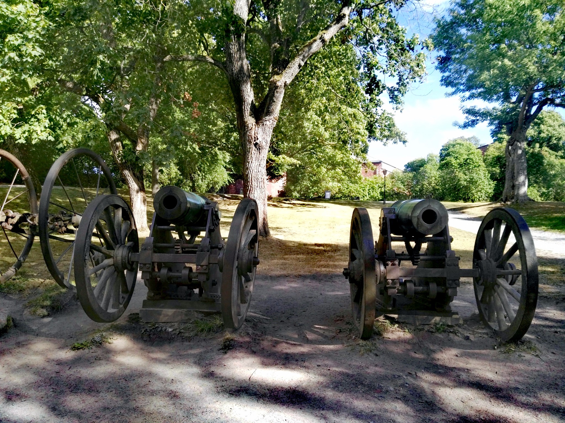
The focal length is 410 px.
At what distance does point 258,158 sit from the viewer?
407 inches

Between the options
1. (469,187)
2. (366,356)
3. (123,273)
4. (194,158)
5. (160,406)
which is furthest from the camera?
(469,187)

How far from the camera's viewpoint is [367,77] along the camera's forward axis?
42.6 ft

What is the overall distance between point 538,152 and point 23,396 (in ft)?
110

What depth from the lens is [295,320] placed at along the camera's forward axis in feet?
16.0

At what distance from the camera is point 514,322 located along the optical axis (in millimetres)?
3664

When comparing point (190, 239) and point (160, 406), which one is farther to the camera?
point (190, 239)

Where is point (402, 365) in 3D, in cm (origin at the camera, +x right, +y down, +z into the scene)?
(104, 134, 353)

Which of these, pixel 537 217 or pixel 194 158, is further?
pixel 194 158

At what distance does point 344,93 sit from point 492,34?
12342 mm

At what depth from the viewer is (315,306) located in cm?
553

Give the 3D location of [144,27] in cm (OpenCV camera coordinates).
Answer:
(-307, -412, 909)

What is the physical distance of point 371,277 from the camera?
3.57m

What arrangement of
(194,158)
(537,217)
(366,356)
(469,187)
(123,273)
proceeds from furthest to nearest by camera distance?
(469,187) > (194,158) > (537,217) > (123,273) > (366,356)

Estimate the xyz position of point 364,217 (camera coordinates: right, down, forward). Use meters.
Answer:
(0.80, 0.05, 3.94)

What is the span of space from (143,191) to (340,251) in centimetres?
587

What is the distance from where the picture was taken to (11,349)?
379 centimetres

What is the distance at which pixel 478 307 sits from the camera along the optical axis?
4.45m

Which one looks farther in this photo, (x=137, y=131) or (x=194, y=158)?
(x=194, y=158)

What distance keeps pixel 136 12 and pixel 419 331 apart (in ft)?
27.1

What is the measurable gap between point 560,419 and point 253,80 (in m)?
12.5

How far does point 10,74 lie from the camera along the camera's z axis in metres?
8.30

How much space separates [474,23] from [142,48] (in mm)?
19716
